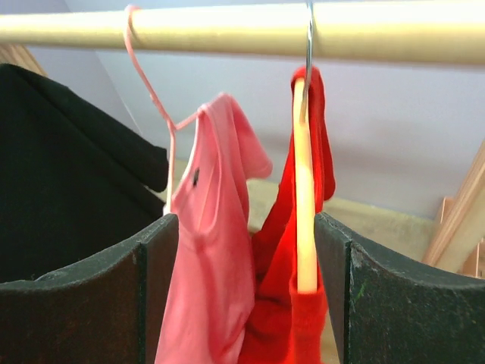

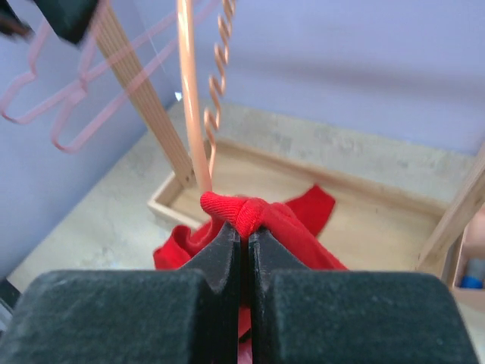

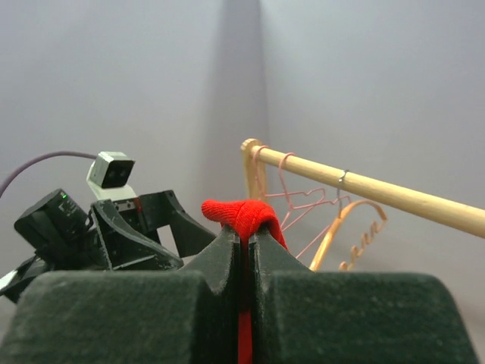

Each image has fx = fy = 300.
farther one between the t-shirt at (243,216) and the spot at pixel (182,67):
The spot at pixel (182,67)
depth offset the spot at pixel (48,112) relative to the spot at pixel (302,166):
14.7 cm
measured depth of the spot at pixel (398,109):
65.9 cm
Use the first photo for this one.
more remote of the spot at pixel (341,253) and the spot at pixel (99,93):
The spot at pixel (99,93)
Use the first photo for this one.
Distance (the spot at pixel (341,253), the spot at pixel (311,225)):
7.8 cm
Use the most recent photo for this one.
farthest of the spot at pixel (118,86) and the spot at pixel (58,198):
The spot at pixel (118,86)
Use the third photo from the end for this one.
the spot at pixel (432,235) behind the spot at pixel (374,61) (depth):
49.3 cm
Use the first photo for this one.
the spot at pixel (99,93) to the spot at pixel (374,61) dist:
84.6 cm
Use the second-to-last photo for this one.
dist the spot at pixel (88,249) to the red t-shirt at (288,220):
69.2 cm
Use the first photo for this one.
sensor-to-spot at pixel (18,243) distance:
35.0 cm
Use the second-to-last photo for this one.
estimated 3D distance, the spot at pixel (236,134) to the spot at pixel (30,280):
60.5 cm
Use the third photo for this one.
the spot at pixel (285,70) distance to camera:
87.9 cm
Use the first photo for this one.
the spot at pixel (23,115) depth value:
36.6 cm
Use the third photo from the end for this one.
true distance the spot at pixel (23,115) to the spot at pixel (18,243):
15.6 cm
